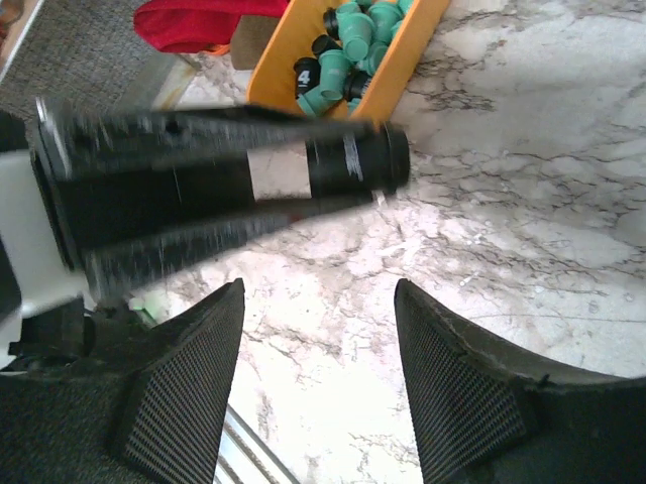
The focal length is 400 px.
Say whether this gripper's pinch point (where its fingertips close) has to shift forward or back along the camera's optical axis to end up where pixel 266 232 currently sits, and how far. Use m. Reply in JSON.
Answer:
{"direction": "forward", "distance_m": 0.019}

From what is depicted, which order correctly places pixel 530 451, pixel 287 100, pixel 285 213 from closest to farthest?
pixel 530 451 → pixel 285 213 → pixel 287 100

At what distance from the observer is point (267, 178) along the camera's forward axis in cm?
48.2

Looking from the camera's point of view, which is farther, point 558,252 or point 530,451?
point 558,252

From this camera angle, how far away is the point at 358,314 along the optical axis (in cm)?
37.1

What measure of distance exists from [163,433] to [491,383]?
0.199 feet

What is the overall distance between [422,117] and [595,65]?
0.478 ft

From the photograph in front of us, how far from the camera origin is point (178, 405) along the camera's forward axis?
0.275ft

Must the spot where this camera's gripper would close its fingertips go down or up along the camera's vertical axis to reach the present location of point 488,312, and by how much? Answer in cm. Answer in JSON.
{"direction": "down", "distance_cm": 3.6}

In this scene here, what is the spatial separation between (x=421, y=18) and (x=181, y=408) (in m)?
0.393

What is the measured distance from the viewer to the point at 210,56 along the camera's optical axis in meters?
0.613

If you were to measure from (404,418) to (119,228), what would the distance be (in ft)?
0.882

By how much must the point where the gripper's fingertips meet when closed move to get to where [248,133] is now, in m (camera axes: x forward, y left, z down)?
(0.005, 0.024, -0.061)

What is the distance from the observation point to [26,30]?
1.632 ft

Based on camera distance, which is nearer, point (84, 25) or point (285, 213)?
point (285, 213)

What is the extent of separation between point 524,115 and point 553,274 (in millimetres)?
143

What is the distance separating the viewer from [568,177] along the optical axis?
0.310m

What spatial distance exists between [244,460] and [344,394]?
0.432ft

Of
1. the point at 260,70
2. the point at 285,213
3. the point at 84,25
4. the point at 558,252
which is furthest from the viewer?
the point at 84,25

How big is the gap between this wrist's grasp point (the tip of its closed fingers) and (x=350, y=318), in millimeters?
233

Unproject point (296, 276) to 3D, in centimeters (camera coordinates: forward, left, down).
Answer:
(42.0, 3.0, 3.4)

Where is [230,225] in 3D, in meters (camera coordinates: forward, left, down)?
(0.162, 0.039, -0.008)

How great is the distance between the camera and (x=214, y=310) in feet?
0.363

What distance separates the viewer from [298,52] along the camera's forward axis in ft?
1.513

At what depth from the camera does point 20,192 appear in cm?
14.5

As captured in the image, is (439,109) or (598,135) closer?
(598,135)

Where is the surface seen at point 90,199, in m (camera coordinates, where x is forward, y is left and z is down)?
(0.152, 0.091, -0.017)
